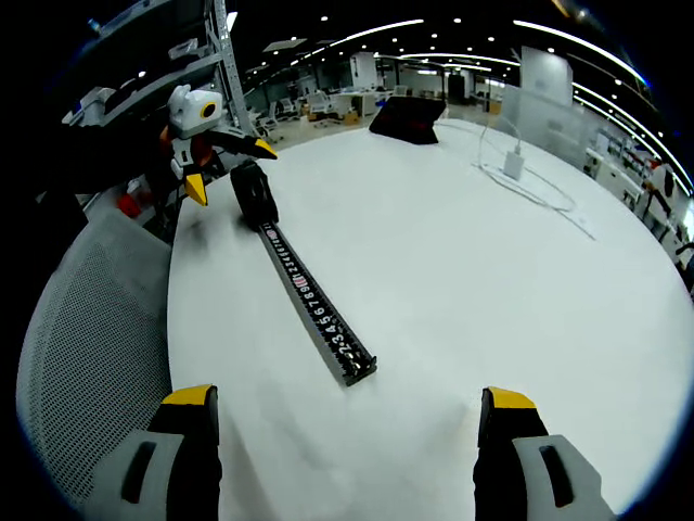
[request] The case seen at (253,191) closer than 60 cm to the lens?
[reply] yes
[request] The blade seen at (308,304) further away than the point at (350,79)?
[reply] no
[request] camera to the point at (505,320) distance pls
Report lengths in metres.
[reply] 0.164 m
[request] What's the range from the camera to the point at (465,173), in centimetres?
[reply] 36.0 cm
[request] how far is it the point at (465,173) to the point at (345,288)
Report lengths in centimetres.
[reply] 33.7 cm
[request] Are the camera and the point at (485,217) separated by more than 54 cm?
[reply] no
